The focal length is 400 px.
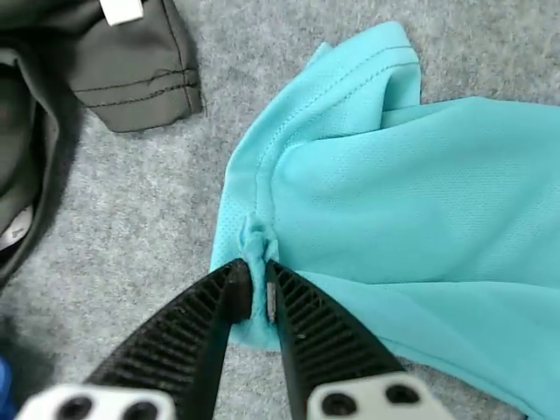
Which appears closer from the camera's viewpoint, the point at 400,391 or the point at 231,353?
the point at 400,391

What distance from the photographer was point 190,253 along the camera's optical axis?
169 mm

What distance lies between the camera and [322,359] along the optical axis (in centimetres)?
8.7

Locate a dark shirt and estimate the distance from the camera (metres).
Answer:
(132, 71), 0.160 metres

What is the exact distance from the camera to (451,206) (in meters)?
0.148

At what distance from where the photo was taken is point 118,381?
0.264ft

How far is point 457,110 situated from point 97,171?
5.57 inches

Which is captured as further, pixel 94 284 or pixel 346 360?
pixel 94 284

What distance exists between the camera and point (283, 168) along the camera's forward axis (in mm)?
149

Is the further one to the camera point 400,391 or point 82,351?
point 82,351

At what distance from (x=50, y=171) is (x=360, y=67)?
0.131 meters

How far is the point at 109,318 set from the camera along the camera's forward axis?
6.87 inches

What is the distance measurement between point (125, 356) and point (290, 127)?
92 millimetres

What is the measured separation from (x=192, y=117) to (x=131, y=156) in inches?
1.18

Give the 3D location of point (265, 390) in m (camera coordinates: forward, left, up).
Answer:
(0.177, 0.001, -0.082)

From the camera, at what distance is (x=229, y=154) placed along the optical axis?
0.164 m

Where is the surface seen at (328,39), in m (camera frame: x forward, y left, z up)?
(0.159, -0.024, 0.066)

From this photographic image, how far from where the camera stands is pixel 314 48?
0.522 ft
